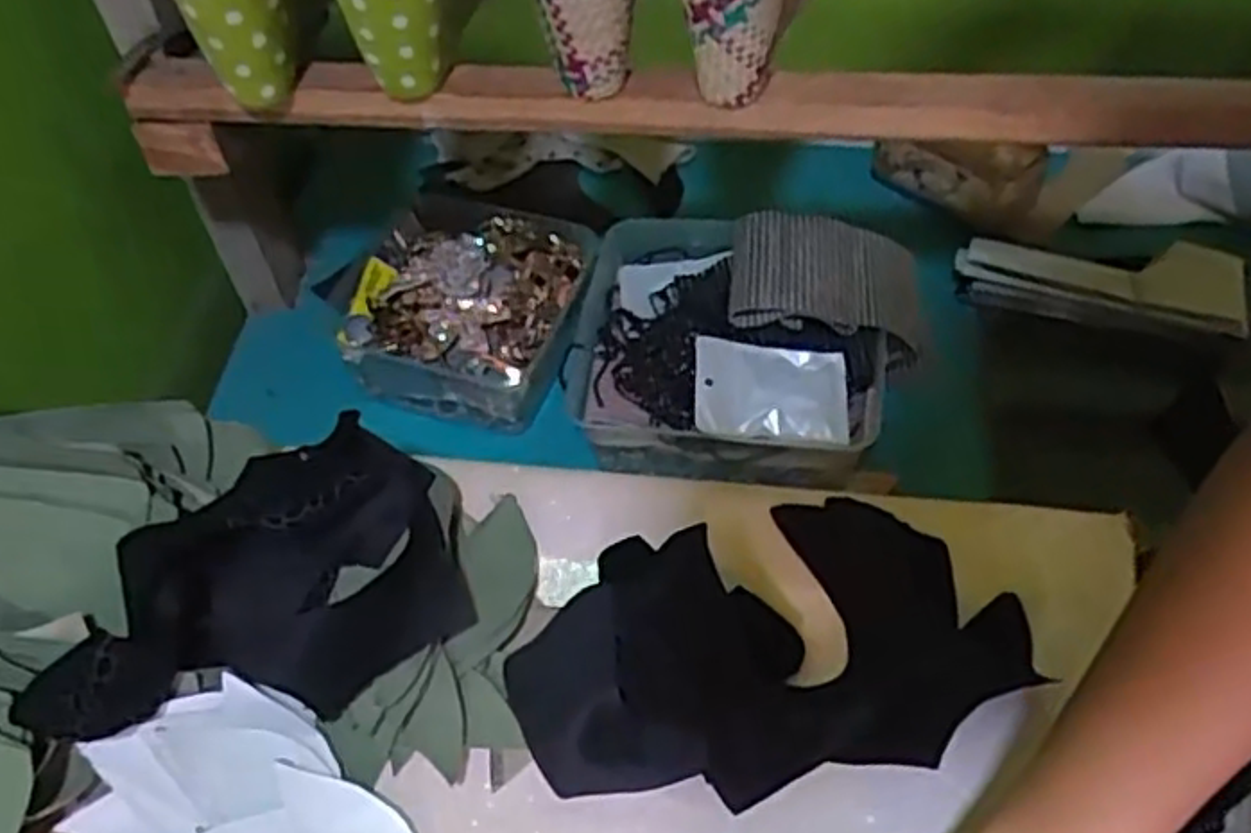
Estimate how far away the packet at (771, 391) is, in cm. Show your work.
Opposite edges: (694, 387), (849, 400)
True size ≈ 9.8 cm
Size in pixels = sqrt((849 - 694)^2 + (400 - 387)^2) = 156 px
Focal length ≈ 1030 px
Depth = focal length * true size / size in pixels = 1030 * 9.8 / 156 = 64.7 cm
